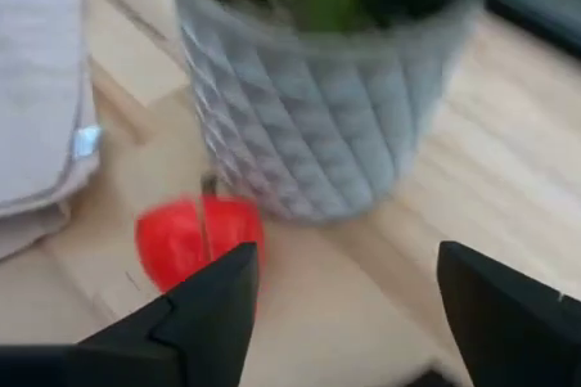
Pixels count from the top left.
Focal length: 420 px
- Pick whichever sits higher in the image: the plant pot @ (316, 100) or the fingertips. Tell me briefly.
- The plant pot @ (316, 100) is higher in the image.
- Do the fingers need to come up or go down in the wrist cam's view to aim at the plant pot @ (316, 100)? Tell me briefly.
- Needs to go up.
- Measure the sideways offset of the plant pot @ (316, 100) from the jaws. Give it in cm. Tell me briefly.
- It comes to 1.0 centimetres to the left.
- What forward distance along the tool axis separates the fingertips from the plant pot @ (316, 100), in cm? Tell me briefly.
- 6.3 centimetres ahead.
